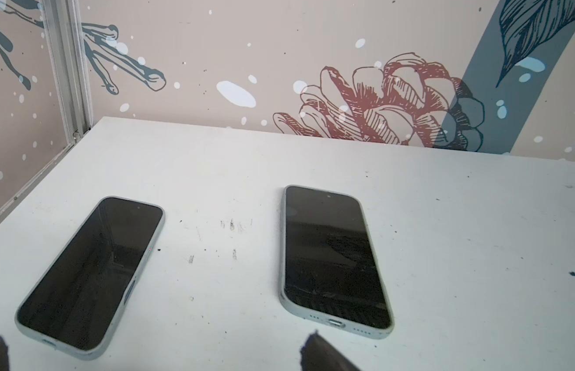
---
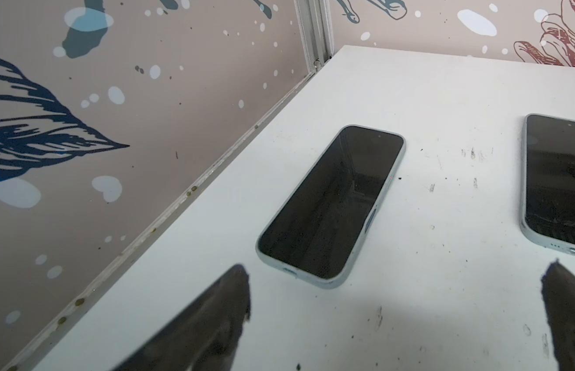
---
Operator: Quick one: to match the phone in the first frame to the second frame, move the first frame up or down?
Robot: up
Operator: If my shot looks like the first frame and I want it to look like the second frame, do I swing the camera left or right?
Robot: left
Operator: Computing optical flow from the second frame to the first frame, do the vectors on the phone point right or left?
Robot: left
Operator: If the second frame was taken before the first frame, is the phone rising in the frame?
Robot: no
